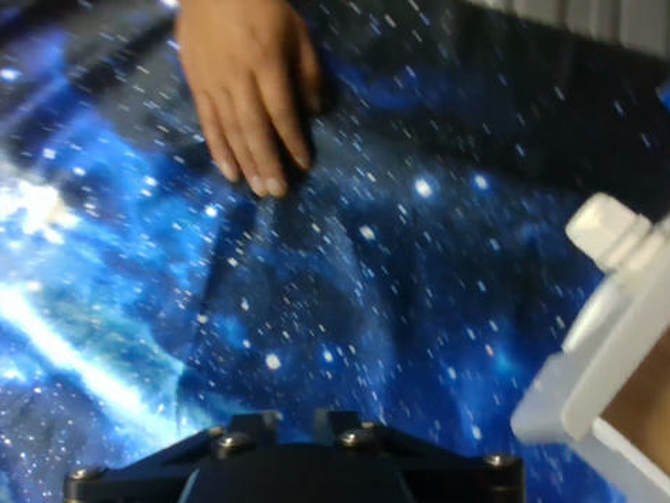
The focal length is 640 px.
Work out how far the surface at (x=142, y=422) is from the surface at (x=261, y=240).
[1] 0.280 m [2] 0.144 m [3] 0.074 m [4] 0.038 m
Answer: [2] 0.144 m
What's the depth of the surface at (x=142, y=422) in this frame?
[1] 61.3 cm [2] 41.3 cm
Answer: [2] 41.3 cm
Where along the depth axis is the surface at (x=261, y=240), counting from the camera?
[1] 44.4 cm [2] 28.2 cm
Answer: [1] 44.4 cm
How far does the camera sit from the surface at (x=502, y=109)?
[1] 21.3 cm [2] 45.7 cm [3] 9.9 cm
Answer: [2] 45.7 cm
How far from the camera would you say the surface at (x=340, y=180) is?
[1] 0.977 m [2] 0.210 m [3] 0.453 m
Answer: [3] 0.453 m
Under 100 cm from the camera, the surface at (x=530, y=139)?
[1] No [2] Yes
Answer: [2] Yes
